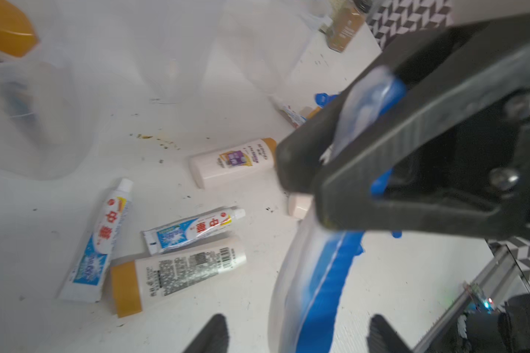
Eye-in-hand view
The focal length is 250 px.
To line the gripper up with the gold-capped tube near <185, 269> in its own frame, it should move 4 inches left and 4 inches down.
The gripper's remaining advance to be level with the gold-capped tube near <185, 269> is 5 inches.
